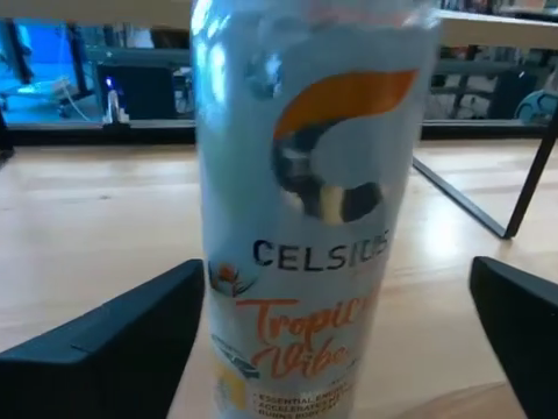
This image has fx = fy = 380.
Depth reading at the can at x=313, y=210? 3.0 in.
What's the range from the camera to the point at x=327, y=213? 3.0 in.
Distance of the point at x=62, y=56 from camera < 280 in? Yes.
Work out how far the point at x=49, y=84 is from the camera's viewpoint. 131.8 in.
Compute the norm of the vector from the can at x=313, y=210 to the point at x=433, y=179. 12.8 in.
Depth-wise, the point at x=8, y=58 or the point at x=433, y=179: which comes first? The point at x=433, y=179.
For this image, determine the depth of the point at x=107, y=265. 9.3 in.
